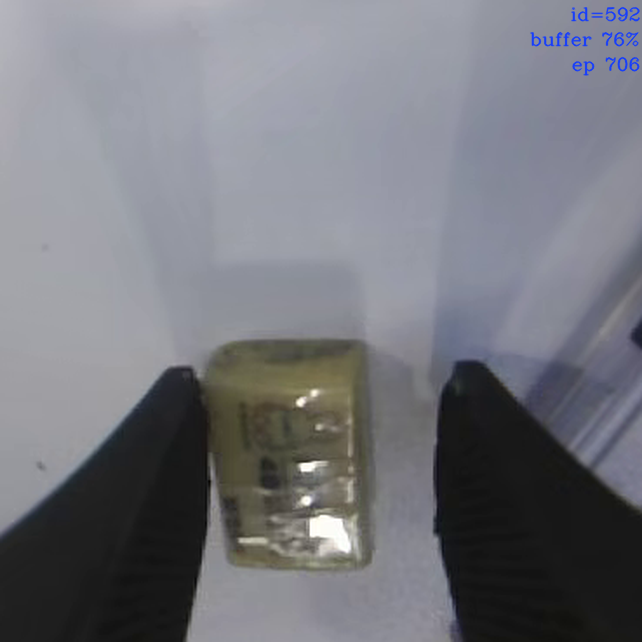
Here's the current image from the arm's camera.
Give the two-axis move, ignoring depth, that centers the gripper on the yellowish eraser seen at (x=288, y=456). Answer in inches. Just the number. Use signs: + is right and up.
-0.2, -0.3
